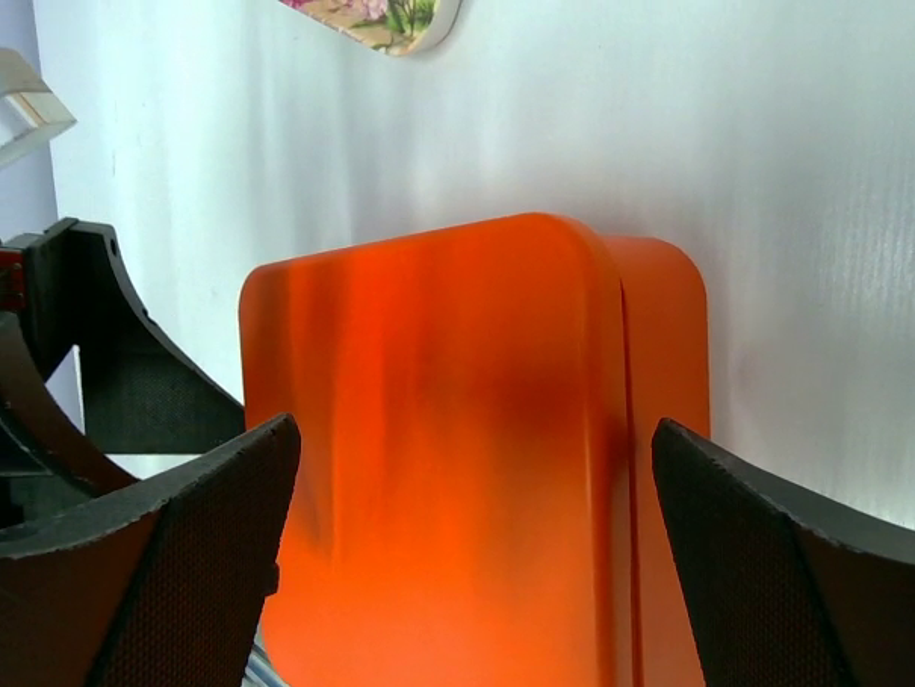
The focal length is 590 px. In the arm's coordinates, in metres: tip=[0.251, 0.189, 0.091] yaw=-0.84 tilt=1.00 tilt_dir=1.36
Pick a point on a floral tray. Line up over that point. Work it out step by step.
Floral tray: pixel (389, 26)
Spot straight below the gripper: (503, 426)
Gap right in the picture ≈ -0.116 m
Gap up in the picture ≈ 0.149 m
Picture right, in the arm's axes = (cos(yaw), sin(yaw)) = (cos(-0.84), sin(-0.84)) = (0.667, -0.745)
Picture up, in the arm's axes = (-sin(yaw), cos(yaw)) = (0.745, 0.667)
Move = gap right × picture right + gap up × picture up = -0.116 × (0.667, -0.745) + 0.149 × (0.745, 0.667) = (0.034, 0.186) m
Target = tip + move = (0.251, 0.189) + (0.034, 0.186) = (0.285, 0.375) m
Distance to move = √(0.034² + 0.186²) = 0.189 m
Lined up before moving (within 0.02 m)? 0.189 ≥ 0.02, so no
